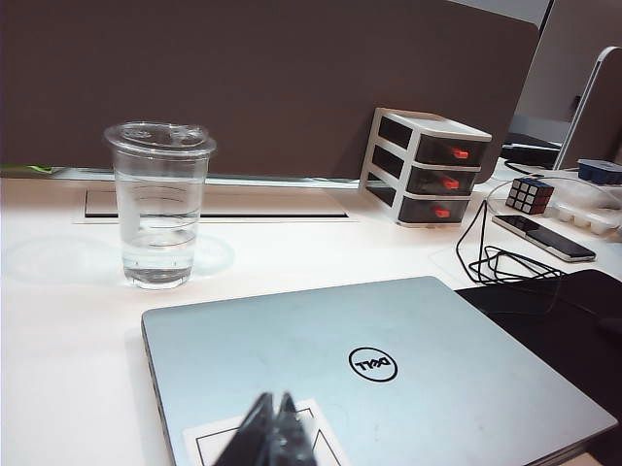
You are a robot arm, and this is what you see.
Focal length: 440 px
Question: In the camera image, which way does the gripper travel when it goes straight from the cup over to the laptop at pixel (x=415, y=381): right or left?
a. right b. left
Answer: a

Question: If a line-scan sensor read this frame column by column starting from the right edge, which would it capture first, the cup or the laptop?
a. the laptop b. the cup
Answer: a

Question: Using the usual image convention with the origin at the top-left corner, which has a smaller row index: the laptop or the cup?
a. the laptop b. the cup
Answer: b

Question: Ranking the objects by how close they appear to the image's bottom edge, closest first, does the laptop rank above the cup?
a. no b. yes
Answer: b

